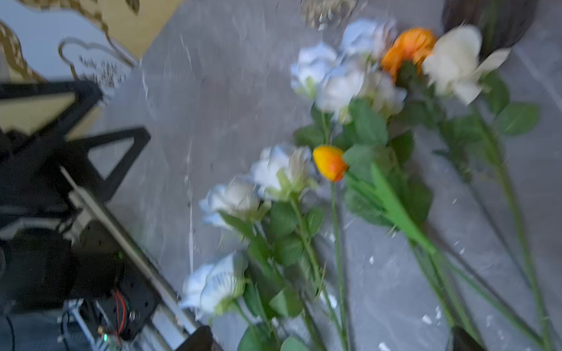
If you measured straight from pixel (352, 131) to pixel (32, 137) with a ruler, what would you get?
[A] 10 inches [B] 35 inches [C] 6 inches [D] 19 inches
A
Quick check: how far is pixel (73, 298) from pixel (106, 220)?
[A] 9 inches [B] 3 inches [C] 5 inches
C
At what distance from the camera does pixel (545, 95) appear?
[A] 11 inches [B] 4 inches [C] 6 inches [D] 2 inches
A
So is pixel (485, 288) further from the camera than 6 inches, would you say?
[A] No [B] Yes
B
I need to know which of pixel (32, 137) and pixel (418, 261) is farther from the camera.
[A] pixel (418, 261) [B] pixel (32, 137)
A
